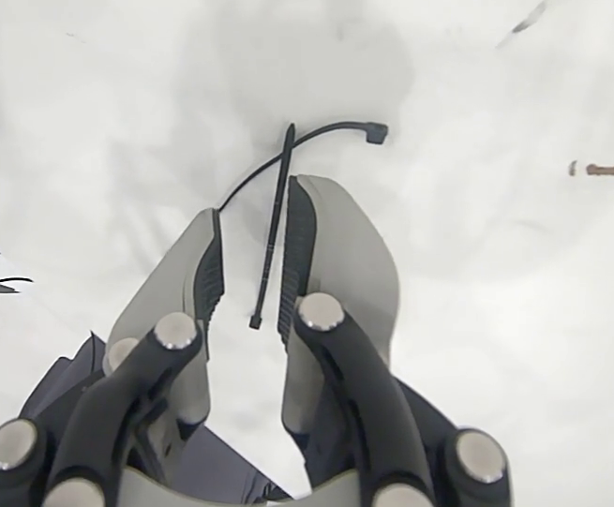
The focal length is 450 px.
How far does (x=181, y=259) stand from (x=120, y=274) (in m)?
0.08

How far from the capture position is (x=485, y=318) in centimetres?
16.7

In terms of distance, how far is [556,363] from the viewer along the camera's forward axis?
0.18 metres

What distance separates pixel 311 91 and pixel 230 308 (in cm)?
10.2

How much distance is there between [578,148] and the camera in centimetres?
11.3

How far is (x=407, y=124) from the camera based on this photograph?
0.365ft

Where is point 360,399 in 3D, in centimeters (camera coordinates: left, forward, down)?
(-0.9, 7.7, 2.3)

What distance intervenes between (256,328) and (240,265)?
1.39 inches

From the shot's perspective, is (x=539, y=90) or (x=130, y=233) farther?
(x=130, y=233)

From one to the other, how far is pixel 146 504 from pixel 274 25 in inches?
3.63

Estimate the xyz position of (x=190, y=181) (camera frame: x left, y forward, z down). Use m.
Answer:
(0.032, 0.132, -0.022)

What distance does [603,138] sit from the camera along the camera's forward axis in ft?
0.36

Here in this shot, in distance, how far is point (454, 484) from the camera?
0.236 feet

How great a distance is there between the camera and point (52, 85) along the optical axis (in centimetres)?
10.9

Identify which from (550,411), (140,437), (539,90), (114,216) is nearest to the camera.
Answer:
(140,437)

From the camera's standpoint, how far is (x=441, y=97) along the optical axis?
105 mm

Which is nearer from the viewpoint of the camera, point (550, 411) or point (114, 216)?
point (114, 216)

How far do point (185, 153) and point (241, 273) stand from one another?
0.06 m

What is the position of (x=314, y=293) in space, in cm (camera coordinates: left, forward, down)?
(-0.3, 9.3, 0.8)

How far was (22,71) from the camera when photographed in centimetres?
10.6

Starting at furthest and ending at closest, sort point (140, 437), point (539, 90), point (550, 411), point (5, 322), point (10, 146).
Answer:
point (5, 322)
point (550, 411)
point (10, 146)
point (539, 90)
point (140, 437)

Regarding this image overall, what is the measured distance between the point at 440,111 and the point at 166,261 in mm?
73

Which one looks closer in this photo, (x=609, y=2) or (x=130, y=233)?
(x=609, y=2)
